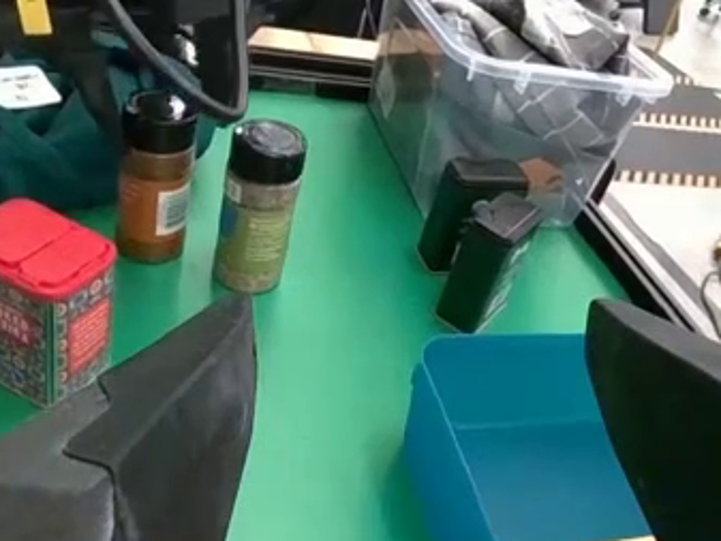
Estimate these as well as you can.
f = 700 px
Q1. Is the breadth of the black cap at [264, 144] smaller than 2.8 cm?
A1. No.

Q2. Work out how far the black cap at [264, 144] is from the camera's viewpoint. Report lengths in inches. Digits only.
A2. 15.7

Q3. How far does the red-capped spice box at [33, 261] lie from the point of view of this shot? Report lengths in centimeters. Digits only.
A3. 31.3

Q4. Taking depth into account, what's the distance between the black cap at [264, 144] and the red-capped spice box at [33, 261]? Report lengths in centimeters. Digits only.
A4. 13.9

